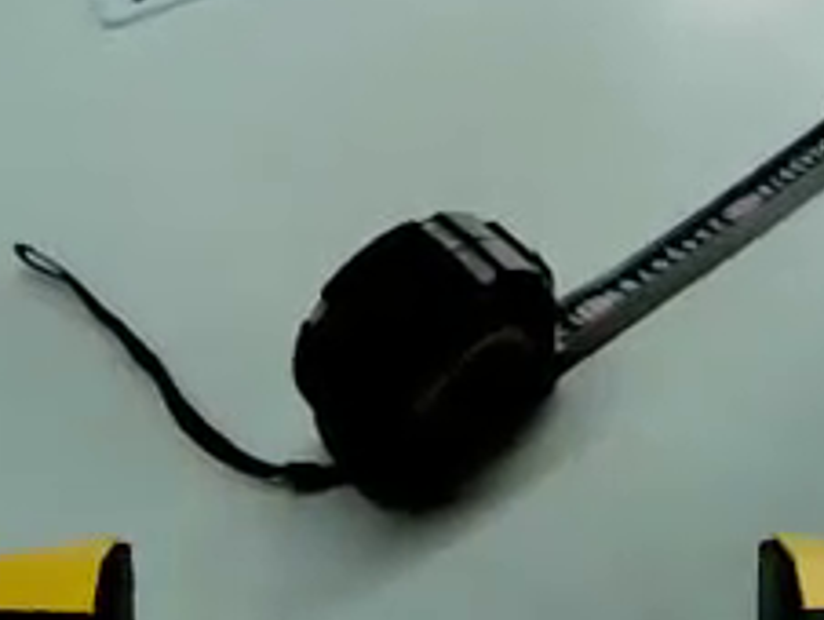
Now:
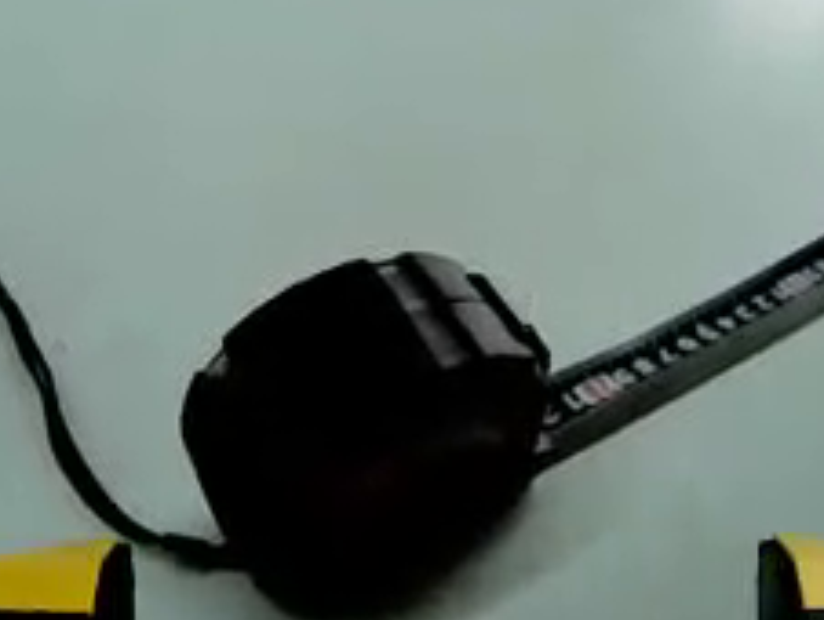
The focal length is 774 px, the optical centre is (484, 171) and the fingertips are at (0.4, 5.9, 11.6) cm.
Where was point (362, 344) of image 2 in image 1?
[417, 282]
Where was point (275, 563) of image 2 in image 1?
[372, 465]
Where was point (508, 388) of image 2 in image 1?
[528, 299]
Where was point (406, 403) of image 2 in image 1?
[452, 326]
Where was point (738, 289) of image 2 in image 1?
[695, 217]
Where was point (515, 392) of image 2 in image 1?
[534, 303]
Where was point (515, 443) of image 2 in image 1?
[538, 347]
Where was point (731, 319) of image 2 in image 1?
[693, 240]
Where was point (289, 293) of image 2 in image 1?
[364, 251]
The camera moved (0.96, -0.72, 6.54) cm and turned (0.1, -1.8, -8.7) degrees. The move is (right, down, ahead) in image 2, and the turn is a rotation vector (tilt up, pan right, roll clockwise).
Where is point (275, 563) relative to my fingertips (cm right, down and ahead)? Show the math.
Same point in image 1: (372, 465)
Lens distortion: too large to triangulate
Estimated depth ≈ 17.5 cm
Right of the camera ≈ -5.3 cm
Down from the camera ≈ 10.0 cm
From the fingertips = (right, down, depth) − fingertips = (-5.3, 10.0, 17.5) − (0.4, 5.9, 11.6) = (-5.7, 4.1, 5.9) cm
Between the fingers? no
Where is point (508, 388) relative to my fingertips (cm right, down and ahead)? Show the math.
Same point in image 1: (528, 299)
Lens distortion: small
Corrected for the turn = (528, 299) rotated by (-0.1, 1.8, 8.7) degrees = (532, 308)
Shift in y = 308 − 388 = -80 px
Pixels from centre = 308 − 171 = 137 px
Depth = (focal length × move down − pixels from centre × move ahead) / shift = (774 × (-0.72) − 137 × 6.54) / (-80) = (-557.28 − 895.98) / (-80) = -1453.26 / (-80) = 18.2 cm
Right of the camera = (x − centre x) × depth / focal length = (508 − 484) × 18.2 / 774 = 0.6 cm
Down from the camera = (y − centre y) × depth / focal length = (388 − 171) × 18.2 / 774 = 5.1 cm
From the fingertips = (right, down, depth) − fingertips = (0.6, 5.1, 18.2) − (0.4, 5.9, 11.6) = (0.2, -0.8, 6.6) cm
Between the fingers? no
